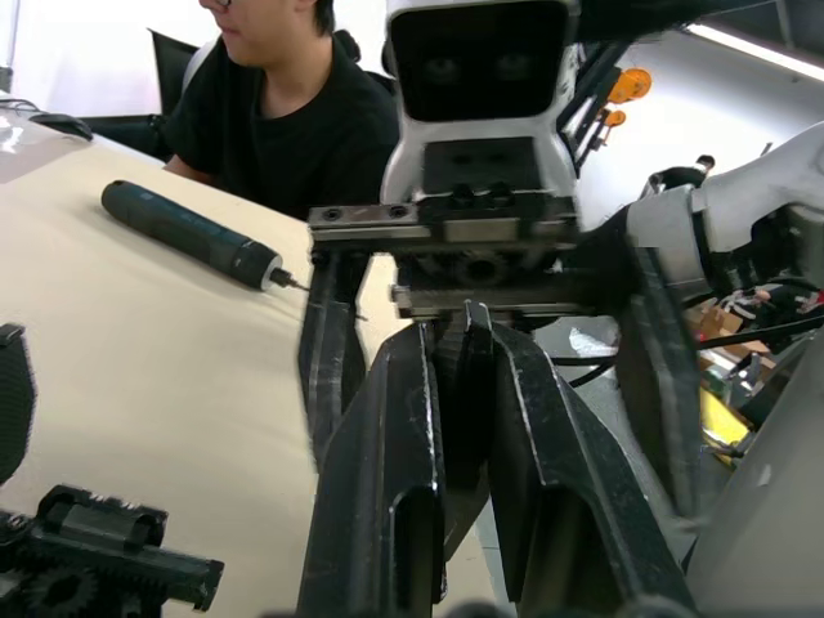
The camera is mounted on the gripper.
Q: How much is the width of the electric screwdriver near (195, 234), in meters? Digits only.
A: 0.039
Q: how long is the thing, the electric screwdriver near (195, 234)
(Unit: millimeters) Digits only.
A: 195
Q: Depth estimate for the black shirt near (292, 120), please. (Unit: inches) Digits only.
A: 33.0
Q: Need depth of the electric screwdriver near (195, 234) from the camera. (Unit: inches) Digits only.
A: 18.2
